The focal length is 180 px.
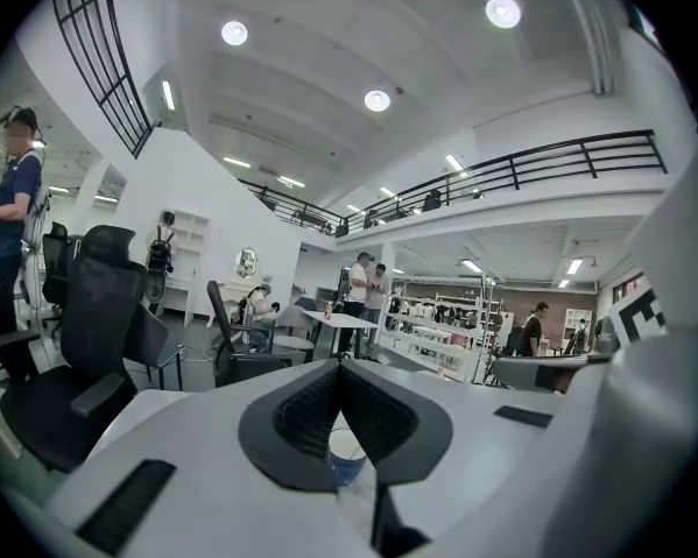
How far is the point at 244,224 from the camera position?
112.22 inches

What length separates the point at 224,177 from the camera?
99.71 inches

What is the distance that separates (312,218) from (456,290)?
18.902 feet

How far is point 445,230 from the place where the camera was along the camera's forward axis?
104.98 inches

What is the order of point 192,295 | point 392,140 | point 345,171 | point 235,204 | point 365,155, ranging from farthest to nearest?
1. point 345,171
2. point 365,155
3. point 392,140
4. point 235,204
5. point 192,295

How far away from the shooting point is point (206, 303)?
8.245ft

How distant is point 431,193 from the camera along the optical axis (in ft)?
11.375

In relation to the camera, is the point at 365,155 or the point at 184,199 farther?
the point at 365,155

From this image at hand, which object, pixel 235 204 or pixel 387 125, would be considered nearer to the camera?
pixel 235 204

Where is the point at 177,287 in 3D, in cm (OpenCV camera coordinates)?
(-274.9, 15.6, 211.7)

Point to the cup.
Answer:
(345,461)

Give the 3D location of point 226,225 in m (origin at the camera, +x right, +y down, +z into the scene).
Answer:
(-2.183, -0.956, 2.655)

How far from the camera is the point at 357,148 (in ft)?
16.794

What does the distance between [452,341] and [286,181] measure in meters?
8.591

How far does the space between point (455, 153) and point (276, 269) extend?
5.706 m

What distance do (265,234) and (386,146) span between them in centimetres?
425.1

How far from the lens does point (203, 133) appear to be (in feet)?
12.321

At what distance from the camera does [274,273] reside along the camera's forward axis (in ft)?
10.740
